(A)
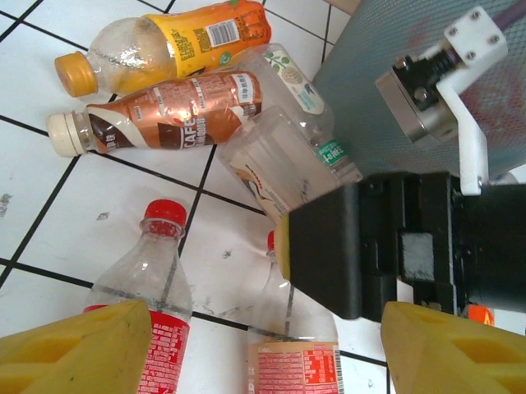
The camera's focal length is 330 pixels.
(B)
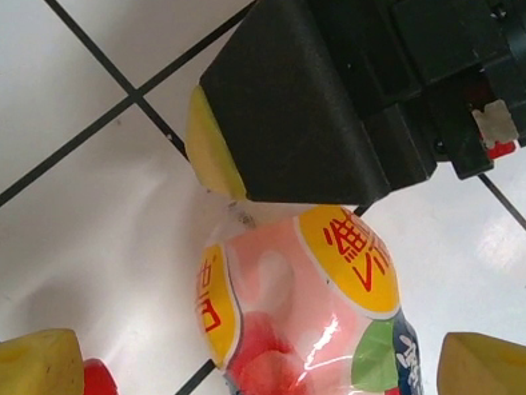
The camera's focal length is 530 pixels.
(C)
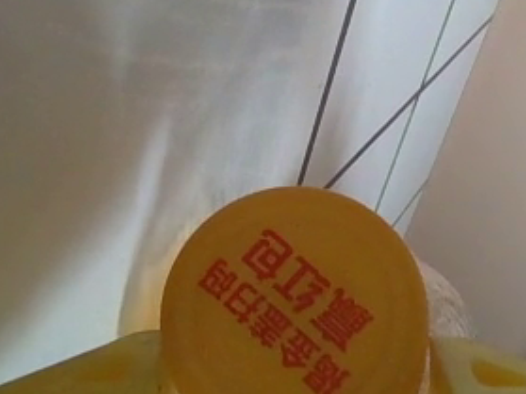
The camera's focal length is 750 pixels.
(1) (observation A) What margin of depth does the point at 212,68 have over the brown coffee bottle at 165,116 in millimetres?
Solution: 64
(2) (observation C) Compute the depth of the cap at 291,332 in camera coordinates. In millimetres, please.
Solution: 89
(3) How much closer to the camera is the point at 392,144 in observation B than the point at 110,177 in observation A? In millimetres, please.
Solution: 130
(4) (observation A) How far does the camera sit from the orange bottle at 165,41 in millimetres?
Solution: 266
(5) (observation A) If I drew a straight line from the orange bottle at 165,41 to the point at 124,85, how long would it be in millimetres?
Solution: 50
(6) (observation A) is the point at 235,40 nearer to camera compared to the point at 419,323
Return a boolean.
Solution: false
